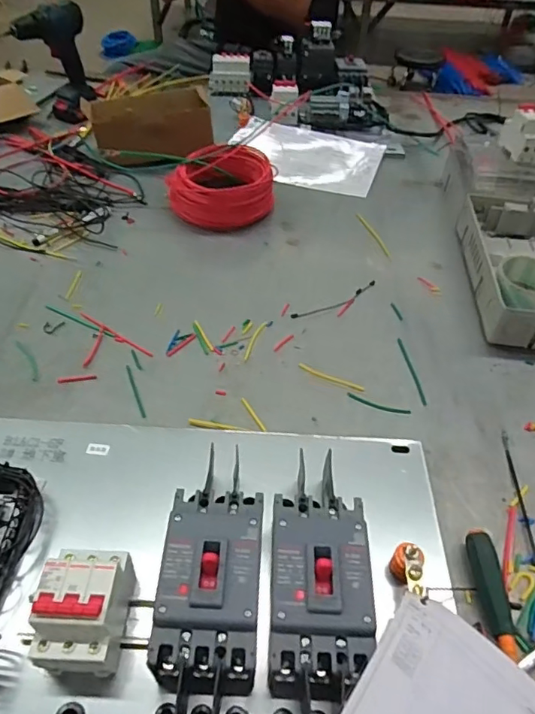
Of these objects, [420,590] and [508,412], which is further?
[508,412]

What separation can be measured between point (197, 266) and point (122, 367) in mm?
228

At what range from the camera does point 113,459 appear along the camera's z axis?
0.522m

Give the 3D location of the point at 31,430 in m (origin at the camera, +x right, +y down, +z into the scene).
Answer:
(-0.252, 0.078, 0.543)

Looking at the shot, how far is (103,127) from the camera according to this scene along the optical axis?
0.962m

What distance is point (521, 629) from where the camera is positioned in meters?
0.428

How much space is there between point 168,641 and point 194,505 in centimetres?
10.3

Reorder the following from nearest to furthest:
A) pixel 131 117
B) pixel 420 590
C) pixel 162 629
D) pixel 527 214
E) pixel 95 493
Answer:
pixel 162 629 → pixel 420 590 → pixel 95 493 → pixel 527 214 → pixel 131 117

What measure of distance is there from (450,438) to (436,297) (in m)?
0.253

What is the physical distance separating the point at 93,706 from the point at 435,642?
0.828 feet

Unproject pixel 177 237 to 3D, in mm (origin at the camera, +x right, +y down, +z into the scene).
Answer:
(-150, -200, 850)

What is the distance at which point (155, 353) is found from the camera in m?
0.649

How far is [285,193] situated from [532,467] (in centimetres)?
64.6

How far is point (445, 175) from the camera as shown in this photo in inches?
38.87

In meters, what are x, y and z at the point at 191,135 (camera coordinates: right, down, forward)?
(-0.151, -0.438, 1.007)

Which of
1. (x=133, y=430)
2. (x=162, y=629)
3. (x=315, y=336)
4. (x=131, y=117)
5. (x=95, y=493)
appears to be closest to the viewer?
(x=162, y=629)

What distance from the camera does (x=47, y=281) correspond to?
2.415 ft

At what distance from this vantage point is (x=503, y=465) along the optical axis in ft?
1.776

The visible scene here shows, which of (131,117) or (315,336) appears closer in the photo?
(315,336)

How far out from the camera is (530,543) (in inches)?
19.00

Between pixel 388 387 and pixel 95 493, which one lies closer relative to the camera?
pixel 95 493

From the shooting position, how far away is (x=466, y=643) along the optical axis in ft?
1.212

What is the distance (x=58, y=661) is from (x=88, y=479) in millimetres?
178
